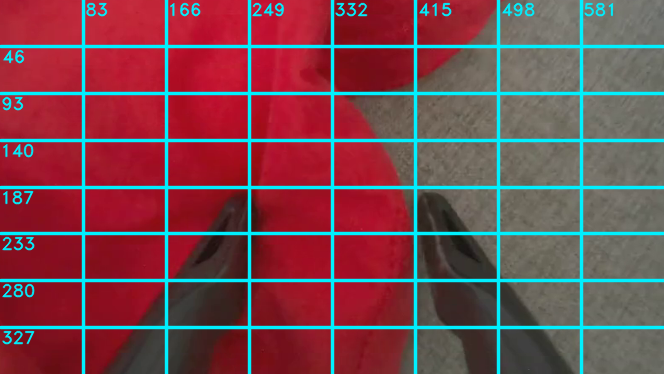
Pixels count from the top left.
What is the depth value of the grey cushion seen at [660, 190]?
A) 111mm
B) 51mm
A) 111mm
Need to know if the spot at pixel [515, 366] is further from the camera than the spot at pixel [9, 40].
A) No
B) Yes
A) No
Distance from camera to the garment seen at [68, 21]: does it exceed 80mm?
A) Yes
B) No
A) Yes
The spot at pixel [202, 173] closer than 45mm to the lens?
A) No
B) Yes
A) No
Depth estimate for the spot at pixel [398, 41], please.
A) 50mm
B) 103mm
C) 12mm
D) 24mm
B) 103mm
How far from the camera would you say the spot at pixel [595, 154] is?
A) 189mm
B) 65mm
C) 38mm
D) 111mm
D) 111mm
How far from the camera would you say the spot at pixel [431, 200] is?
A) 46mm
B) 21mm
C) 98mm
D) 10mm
C) 98mm
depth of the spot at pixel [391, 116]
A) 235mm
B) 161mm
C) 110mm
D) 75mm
C) 110mm
